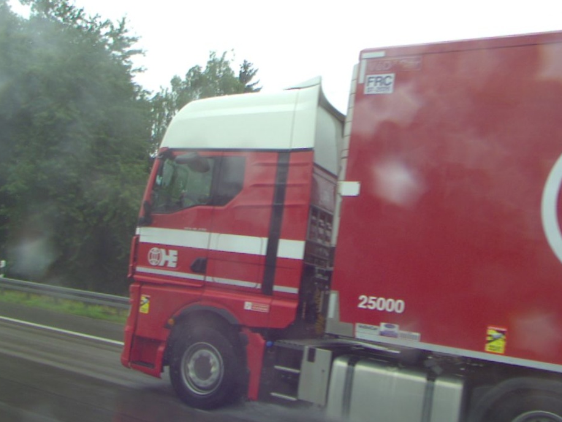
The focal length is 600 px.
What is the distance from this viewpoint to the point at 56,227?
28.9 m

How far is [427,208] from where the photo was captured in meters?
6.07

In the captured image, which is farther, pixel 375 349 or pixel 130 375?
pixel 130 375

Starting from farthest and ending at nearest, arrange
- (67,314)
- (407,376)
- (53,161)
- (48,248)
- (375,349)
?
(48,248)
(53,161)
(67,314)
(375,349)
(407,376)

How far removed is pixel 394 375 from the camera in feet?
19.4

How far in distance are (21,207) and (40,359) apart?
67.1 feet

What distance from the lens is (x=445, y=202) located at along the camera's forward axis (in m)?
6.00

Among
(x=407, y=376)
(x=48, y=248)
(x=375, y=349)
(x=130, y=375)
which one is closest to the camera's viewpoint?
(x=407, y=376)

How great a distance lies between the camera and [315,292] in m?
6.47

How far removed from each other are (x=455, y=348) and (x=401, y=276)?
0.85 metres

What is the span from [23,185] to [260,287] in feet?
75.1

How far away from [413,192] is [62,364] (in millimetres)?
5578

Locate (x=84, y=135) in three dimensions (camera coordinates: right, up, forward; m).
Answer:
(-8.87, 3.26, 27.12)

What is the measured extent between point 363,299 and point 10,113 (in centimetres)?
2809

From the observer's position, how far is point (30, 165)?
1039 inches

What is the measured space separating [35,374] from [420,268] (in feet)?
16.2

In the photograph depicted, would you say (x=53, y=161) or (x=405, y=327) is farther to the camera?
(x=53, y=161)

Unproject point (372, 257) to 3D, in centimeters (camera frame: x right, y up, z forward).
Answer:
(99, -50, 666)

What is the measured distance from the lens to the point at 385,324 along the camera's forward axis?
5979mm

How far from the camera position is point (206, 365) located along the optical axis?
7.05m

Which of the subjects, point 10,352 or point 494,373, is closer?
point 494,373

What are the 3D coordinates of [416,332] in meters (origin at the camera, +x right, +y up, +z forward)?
(1.30, -1.14, 5.88)

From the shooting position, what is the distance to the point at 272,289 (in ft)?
22.0
